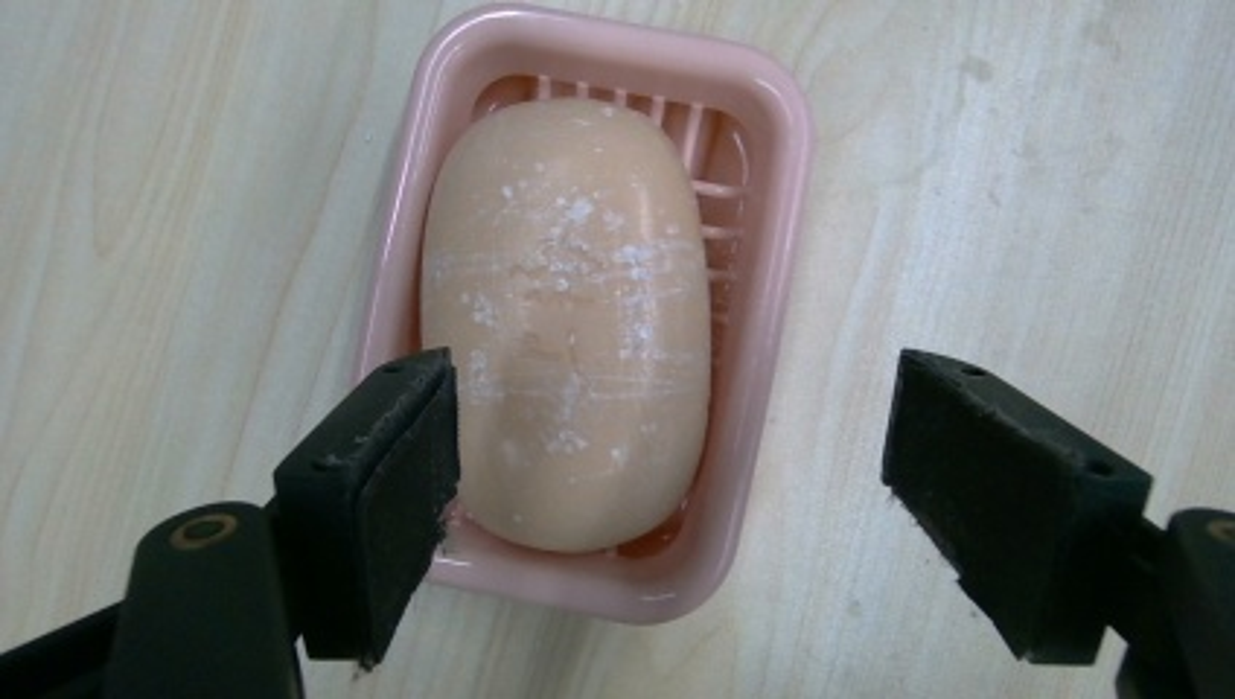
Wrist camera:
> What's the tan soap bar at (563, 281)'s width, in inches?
Best guess: 2.2 in.
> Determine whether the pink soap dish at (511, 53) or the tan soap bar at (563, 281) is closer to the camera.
The tan soap bar is nearer.
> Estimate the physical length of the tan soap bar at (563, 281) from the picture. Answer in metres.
Somewhere around 0.088 m.
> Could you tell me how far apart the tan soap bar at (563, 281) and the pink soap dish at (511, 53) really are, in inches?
Looks like 2.4 in.
